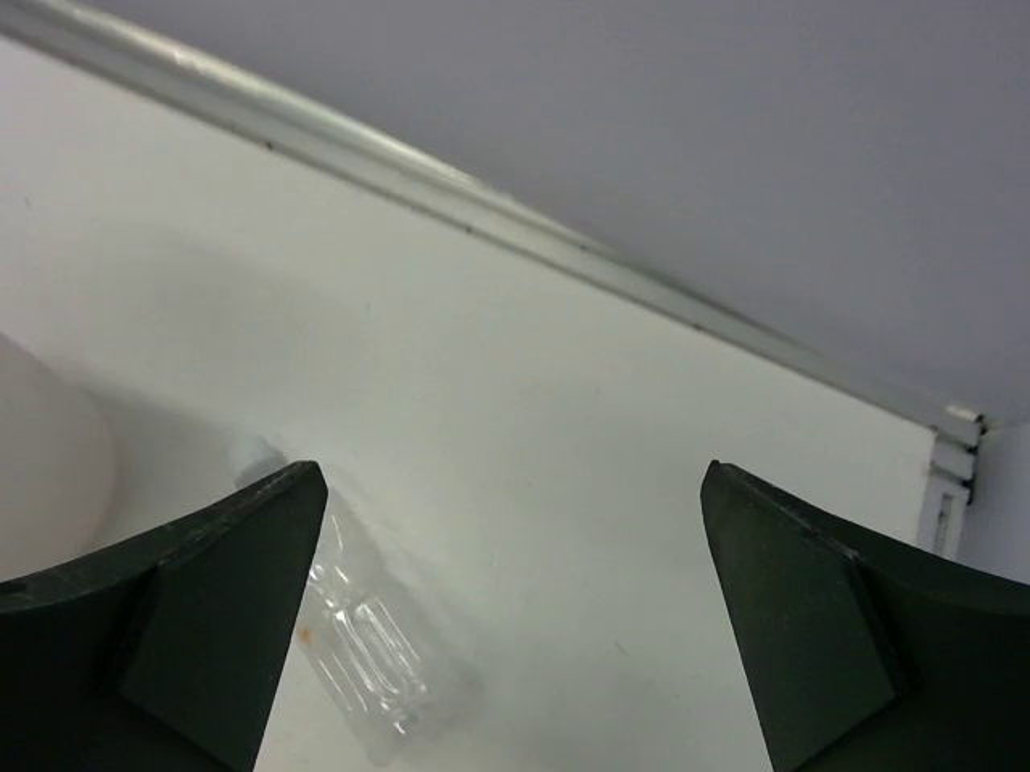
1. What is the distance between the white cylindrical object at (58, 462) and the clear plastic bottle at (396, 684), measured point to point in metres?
0.263 metres
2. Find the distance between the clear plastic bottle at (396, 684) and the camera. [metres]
0.388 metres
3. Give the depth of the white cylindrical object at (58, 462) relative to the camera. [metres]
0.410 metres
